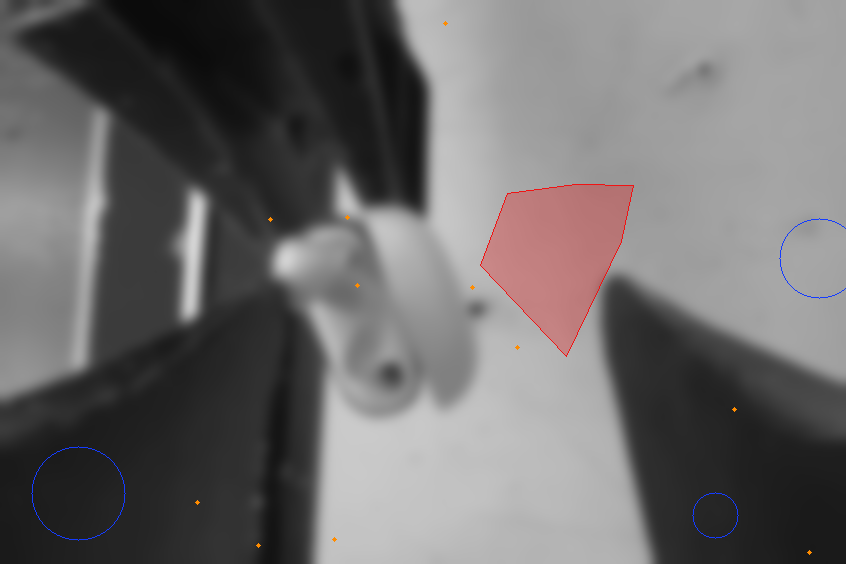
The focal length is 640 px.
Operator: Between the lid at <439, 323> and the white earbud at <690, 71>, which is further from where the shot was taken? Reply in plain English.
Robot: The white earbud lies farther out.
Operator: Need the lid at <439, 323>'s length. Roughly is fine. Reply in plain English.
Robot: Maybe 0.05 m.
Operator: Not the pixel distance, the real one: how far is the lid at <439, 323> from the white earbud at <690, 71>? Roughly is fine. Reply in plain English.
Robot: Straight line: 0.28 m.
